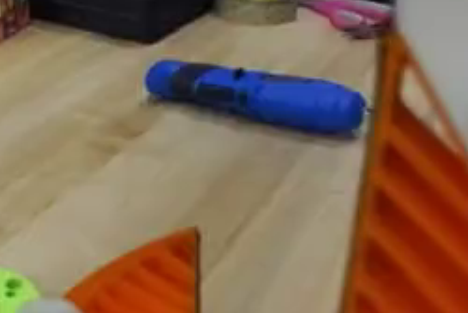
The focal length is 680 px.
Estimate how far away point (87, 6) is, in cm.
79.9
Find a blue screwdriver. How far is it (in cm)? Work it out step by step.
Pixel: (309, 104)
Edge pixels: (250, 118), (260, 72)
Size in pixels = √((260 − 250)² + (118 − 72)²) = 47 px
True size ≈ 4.2 cm
Depth = focal length × true size ÷ size in pixels = 680 × 4.2 ÷ 47 = 60.8 cm
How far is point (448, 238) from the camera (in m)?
0.12
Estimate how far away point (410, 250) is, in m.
0.12
